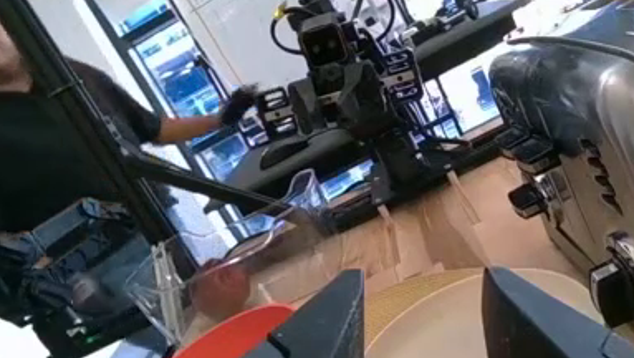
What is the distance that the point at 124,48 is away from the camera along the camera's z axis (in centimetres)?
380.8

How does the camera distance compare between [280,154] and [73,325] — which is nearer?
[73,325]

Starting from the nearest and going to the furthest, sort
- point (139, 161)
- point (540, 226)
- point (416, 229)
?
1. point (540, 226)
2. point (416, 229)
3. point (139, 161)

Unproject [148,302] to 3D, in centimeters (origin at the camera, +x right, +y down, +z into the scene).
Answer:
(-21.8, 16.2, 72.2)

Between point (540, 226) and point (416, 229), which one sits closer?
point (540, 226)

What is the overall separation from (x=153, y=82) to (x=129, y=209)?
321.0 cm

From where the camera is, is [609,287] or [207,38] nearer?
[609,287]

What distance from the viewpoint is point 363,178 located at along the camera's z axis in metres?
0.957

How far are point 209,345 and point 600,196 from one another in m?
0.361

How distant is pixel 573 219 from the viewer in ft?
1.130

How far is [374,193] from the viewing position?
807 mm

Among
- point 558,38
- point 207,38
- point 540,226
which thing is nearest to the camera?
point 558,38

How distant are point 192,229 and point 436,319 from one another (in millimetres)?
541

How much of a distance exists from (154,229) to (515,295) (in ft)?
2.536

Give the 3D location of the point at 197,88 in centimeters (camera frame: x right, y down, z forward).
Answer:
(-79.5, -61.0, 378.2)

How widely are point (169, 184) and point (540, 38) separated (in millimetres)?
609

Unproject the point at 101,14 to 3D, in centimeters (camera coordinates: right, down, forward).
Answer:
(-142.5, -109.9, 379.6)

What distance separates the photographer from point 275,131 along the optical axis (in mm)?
627

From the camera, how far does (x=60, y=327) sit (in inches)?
34.40

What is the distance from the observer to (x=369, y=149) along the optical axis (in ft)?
2.608

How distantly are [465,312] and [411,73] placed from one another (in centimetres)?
29.2

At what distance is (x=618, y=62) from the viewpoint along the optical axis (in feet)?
0.727

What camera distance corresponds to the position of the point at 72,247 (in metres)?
0.885
